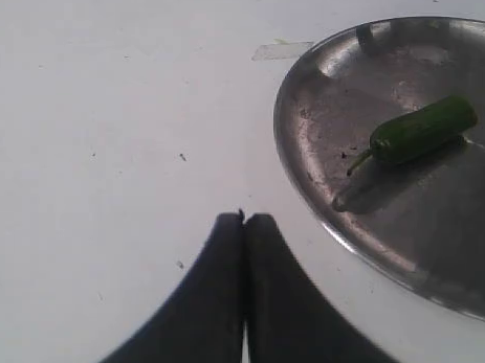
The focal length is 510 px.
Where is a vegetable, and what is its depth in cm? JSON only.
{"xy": [418, 130], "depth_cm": 29.8}
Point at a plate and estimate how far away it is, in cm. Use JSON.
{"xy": [428, 232], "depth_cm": 26.5}
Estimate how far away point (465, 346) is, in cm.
22.1
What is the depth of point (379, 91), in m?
0.350
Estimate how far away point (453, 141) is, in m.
0.313
